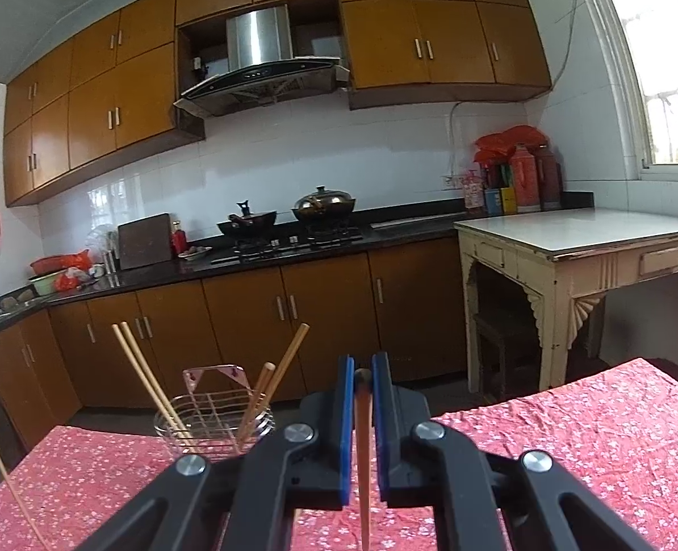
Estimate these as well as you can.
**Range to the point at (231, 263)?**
Roughly 148.8 centimetres.

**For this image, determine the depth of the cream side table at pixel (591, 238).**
Roughly 67.9 centimetres.

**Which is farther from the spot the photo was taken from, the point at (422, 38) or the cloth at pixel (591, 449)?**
The point at (422, 38).

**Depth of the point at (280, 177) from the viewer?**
Roughly 190.7 centimetres.

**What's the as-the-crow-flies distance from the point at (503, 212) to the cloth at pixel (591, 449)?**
Roughly 161.9 centimetres.

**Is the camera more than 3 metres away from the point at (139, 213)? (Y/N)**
N.

